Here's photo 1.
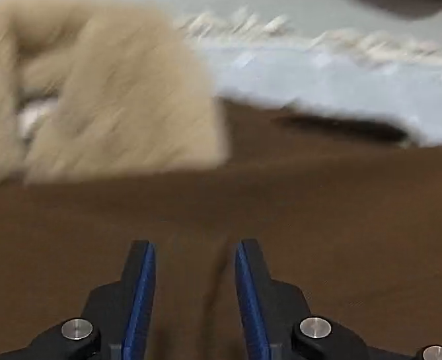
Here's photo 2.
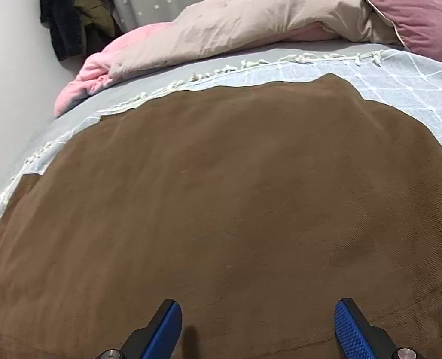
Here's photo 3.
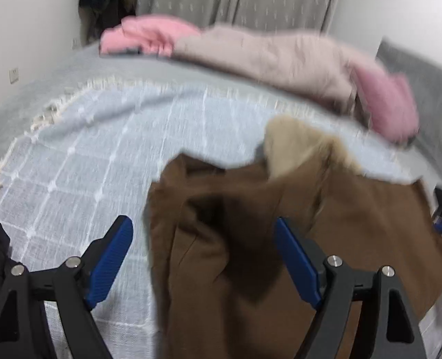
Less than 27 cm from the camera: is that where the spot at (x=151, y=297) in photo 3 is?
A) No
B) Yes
B)
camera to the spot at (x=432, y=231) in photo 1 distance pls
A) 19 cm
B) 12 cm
A)
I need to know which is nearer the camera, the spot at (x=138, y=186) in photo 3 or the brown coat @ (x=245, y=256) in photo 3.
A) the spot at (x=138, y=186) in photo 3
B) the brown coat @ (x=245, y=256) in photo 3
B)
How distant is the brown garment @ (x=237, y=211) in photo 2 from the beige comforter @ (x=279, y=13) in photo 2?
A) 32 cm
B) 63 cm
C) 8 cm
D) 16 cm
B)
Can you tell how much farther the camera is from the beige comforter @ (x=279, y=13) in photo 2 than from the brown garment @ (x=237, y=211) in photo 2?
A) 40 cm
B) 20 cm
A)
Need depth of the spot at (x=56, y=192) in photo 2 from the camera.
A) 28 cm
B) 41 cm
A)
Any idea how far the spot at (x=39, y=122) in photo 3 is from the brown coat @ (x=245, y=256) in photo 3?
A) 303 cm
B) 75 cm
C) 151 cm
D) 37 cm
D)
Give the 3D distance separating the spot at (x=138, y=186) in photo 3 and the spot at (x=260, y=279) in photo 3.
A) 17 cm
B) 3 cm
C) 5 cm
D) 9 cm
A)
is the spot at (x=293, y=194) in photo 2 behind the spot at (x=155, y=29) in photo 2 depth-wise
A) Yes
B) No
B)
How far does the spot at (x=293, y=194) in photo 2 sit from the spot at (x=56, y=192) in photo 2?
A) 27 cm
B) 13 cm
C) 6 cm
A)
